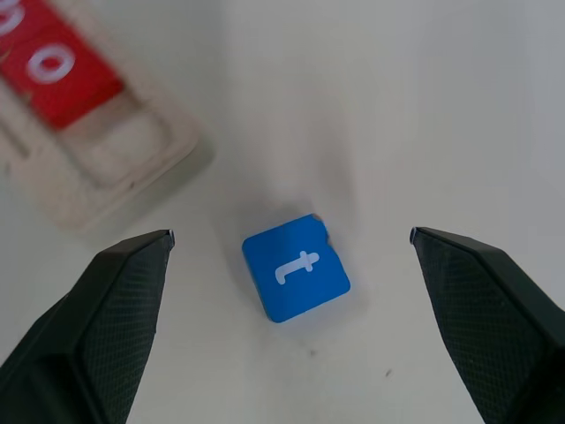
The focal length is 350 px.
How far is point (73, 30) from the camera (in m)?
0.14
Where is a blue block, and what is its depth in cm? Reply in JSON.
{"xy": [298, 274], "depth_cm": 12.9}
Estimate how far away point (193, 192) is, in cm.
13.6
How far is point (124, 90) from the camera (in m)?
0.14
